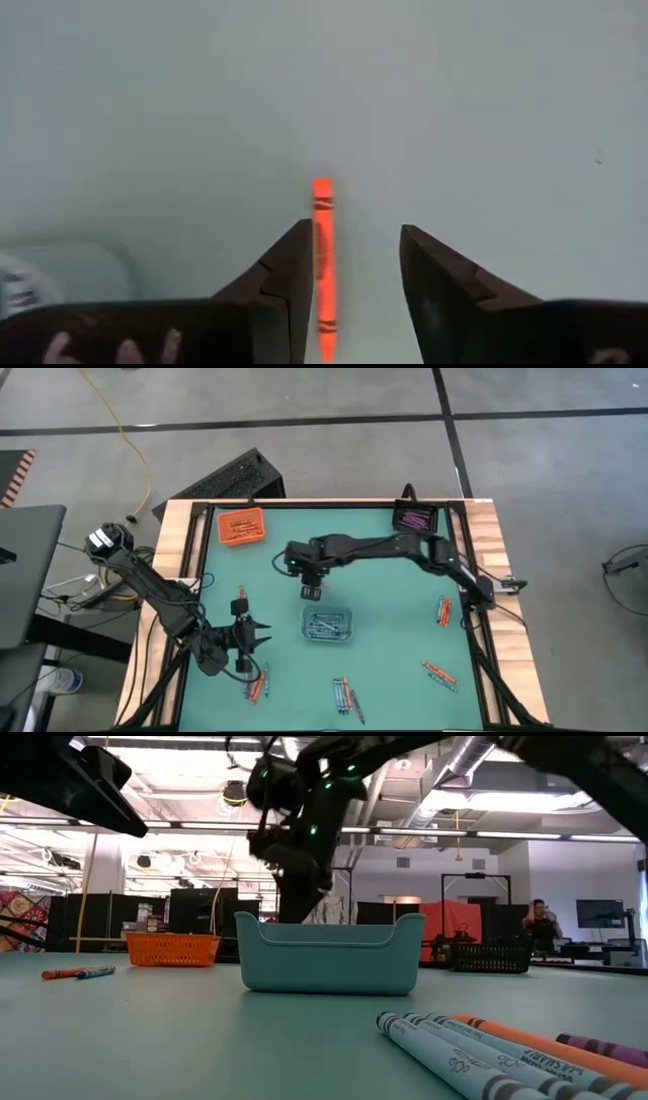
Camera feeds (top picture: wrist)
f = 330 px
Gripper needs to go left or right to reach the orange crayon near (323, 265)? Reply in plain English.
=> With the gripper as reference, the orange crayon near (323, 265) sits to the left.
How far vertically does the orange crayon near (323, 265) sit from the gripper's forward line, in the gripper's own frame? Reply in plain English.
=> In the end effector's frame, the orange crayon near (323, 265)'s up/down displacement from the approach line is 36 millimeters down.
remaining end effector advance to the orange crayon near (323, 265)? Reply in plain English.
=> Looking down the gripper's axis, the fingertips are behind the orange crayon near (323, 265) by 37 millimeters.
